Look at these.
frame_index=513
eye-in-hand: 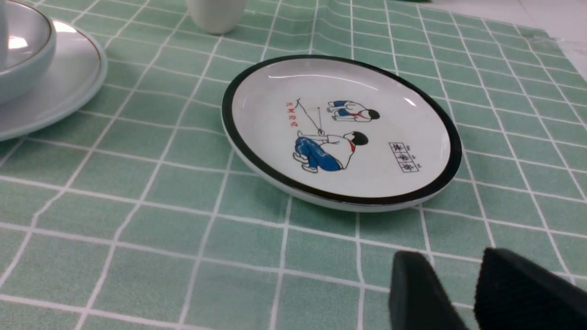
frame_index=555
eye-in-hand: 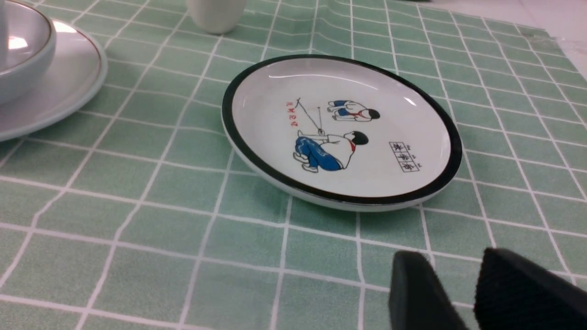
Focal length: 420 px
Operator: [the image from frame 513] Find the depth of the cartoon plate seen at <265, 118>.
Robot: roughly 343 mm
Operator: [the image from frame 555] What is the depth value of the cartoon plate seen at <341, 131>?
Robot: roughly 348 mm
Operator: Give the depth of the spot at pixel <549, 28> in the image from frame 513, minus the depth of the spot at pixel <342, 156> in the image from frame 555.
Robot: 287 mm
